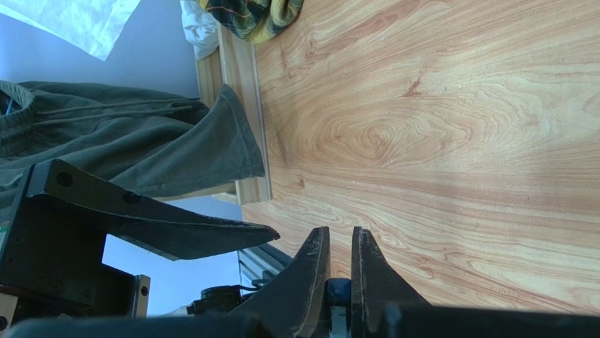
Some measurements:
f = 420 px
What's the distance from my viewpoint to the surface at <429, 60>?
302 millimeters.
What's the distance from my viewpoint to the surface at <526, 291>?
239 millimeters.
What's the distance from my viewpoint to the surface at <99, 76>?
832 millimeters.
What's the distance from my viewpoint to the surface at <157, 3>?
866 millimeters.
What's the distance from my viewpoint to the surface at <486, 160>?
260 millimeters.
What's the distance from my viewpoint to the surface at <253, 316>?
37 millimeters.
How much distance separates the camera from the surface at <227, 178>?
565 millimeters.
